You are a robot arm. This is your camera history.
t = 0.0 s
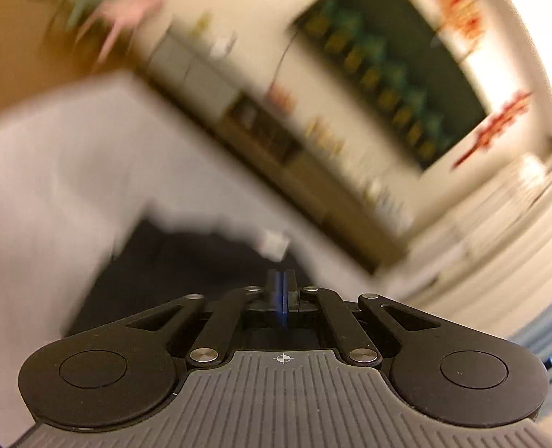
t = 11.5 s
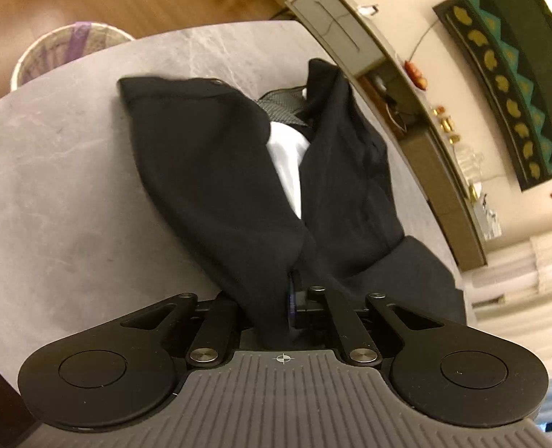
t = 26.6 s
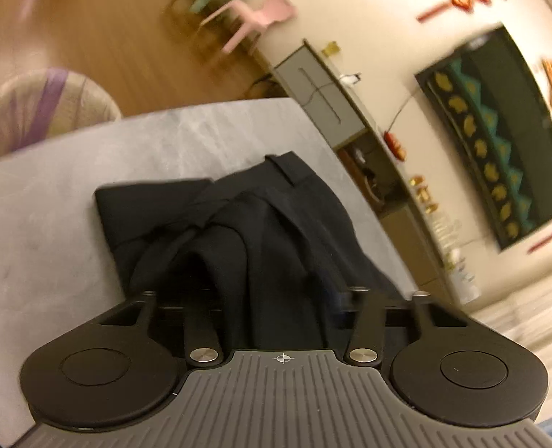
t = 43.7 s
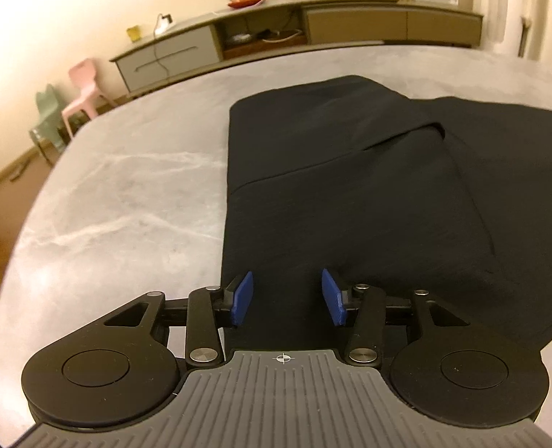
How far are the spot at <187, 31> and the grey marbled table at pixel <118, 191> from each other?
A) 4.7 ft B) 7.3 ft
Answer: A) 4.7 ft
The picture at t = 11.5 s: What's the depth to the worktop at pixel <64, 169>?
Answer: 0.5 ft
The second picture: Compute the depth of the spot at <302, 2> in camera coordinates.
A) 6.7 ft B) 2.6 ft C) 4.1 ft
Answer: C) 4.1 ft
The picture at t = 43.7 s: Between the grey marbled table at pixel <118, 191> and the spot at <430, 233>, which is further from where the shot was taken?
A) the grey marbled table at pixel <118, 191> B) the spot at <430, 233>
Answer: A) the grey marbled table at pixel <118, 191>
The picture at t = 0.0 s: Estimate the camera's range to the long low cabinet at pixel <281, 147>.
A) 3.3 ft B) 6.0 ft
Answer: B) 6.0 ft
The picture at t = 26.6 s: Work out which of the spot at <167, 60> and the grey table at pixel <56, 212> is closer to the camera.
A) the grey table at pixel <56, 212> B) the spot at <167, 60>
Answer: A) the grey table at pixel <56, 212>
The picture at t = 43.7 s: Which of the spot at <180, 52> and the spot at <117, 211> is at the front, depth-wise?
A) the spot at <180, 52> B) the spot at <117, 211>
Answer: B) the spot at <117, 211>
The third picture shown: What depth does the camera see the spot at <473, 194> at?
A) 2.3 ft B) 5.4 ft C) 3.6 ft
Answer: B) 5.4 ft
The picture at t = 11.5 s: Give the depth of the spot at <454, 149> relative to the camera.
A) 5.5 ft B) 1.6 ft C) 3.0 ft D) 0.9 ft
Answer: A) 5.5 ft
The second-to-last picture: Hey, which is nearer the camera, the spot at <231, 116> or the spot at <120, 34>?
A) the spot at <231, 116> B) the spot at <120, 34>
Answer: A) the spot at <231, 116>
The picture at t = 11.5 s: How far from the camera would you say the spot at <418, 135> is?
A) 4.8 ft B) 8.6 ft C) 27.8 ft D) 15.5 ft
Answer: A) 4.8 ft
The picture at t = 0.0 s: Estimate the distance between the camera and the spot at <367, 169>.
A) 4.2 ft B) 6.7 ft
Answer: B) 6.7 ft
